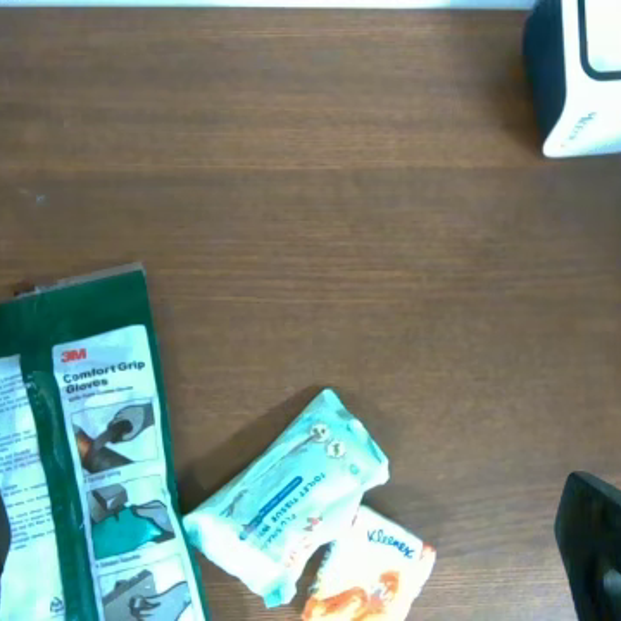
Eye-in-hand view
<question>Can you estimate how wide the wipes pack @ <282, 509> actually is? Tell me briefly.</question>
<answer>About 0.062 m, judging by the image.</answer>
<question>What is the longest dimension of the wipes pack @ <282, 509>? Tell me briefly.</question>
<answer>Around 0.115 m long.</answer>
